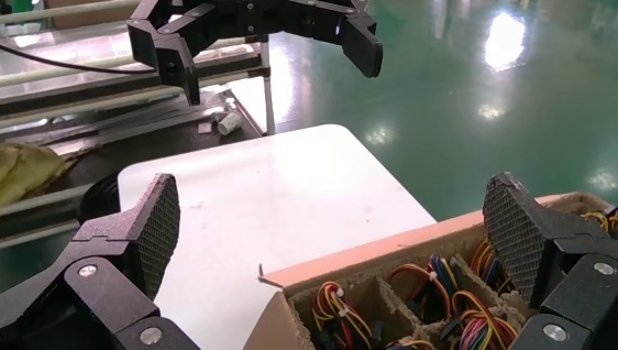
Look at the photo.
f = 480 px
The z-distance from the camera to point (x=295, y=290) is 43 centimeters.
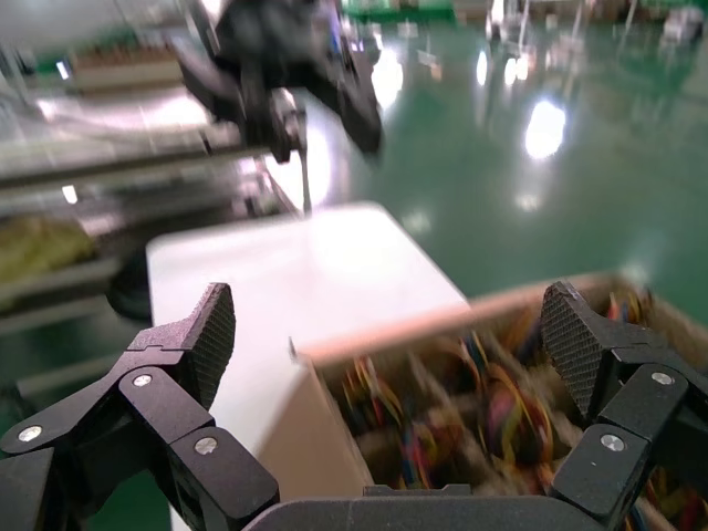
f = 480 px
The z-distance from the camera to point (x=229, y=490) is 7 centimeters.
